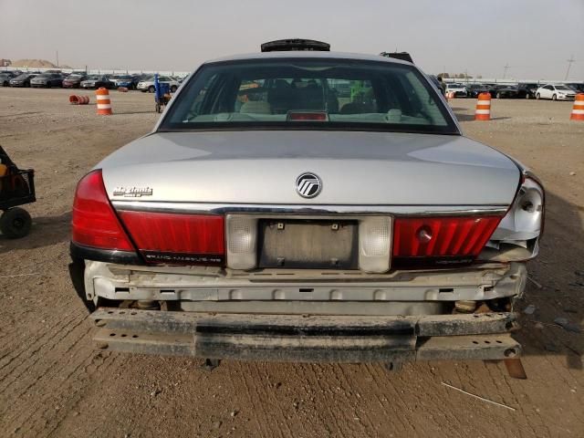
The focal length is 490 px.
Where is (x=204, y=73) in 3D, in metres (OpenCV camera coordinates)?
(-0.59, -0.99, 3.36)

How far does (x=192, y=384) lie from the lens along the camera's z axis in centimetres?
272

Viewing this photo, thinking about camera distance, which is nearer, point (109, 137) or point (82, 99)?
point (109, 137)

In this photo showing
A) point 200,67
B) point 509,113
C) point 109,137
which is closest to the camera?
point 200,67

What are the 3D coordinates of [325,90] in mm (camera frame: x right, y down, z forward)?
(219, -844, 3238)

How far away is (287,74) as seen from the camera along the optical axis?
3217 millimetres

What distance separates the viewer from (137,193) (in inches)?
80.3

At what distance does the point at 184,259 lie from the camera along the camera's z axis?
211cm

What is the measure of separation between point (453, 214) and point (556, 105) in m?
35.6

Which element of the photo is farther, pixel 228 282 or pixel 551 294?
pixel 551 294

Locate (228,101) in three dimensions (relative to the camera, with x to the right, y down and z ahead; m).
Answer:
(-0.42, -0.78, 3.28)

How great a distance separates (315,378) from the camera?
280 centimetres

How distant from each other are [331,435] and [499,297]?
102 cm

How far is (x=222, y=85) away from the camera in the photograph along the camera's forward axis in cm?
333

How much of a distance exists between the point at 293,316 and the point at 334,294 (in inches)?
8.1

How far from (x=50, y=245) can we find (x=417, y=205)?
13.6 ft

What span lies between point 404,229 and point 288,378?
4.11ft

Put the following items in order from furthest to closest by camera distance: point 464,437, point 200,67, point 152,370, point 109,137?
point 109,137 > point 200,67 > point 152,370 > point 464,437

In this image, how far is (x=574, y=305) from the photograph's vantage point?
12.2 ft

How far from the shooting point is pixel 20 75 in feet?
160

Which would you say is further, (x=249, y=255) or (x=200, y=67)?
(x=200, y=67)

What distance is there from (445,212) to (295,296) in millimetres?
719

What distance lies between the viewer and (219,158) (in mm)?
2094
